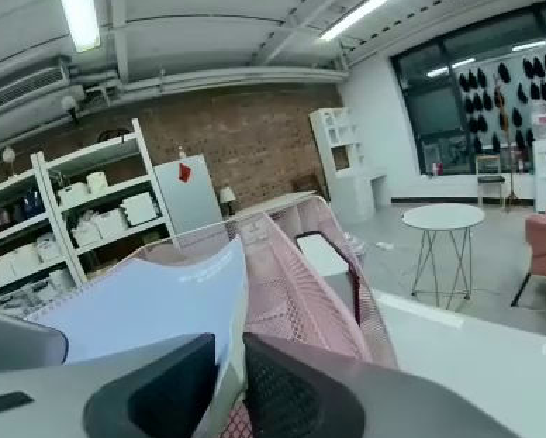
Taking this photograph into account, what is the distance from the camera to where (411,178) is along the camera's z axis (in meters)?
3.505

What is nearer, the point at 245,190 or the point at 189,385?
the point at 189,385

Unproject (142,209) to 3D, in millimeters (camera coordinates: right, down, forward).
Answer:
(-1193, -103, 1729)

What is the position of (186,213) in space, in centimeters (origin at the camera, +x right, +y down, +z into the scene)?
(-85.4, -6.2, 199.3)

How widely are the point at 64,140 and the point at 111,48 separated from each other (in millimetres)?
1206

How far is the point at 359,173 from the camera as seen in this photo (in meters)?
3.336

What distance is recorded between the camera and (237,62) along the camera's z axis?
9.218ft

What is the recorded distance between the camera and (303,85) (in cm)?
350.9

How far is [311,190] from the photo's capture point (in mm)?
3455

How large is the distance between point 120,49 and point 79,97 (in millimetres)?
668

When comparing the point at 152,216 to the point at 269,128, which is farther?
the point at 269,128

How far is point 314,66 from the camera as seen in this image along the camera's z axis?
3578 millimetres

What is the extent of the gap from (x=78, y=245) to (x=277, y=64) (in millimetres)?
3803

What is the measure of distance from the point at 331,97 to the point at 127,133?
143.79 inches

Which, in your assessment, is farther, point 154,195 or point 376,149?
point 376,149

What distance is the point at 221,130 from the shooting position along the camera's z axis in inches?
109.08

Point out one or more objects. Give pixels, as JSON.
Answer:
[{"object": "organizer", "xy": [308, 280]}]

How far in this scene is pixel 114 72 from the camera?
1639 millimetres
